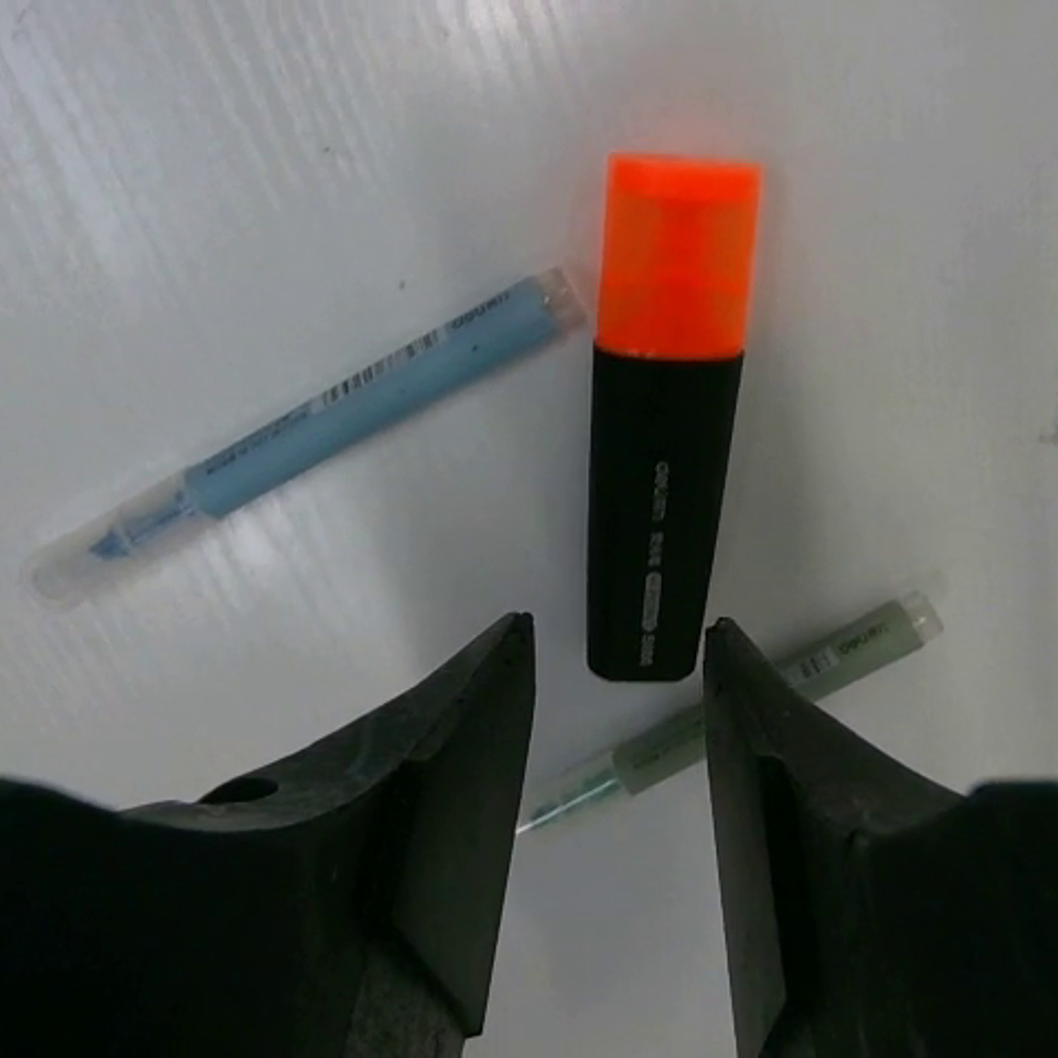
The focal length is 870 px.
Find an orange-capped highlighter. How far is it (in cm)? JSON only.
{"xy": [682, 214], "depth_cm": 14.3}
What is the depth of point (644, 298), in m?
0.149
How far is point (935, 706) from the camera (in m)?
0.211
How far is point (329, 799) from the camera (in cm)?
7.1
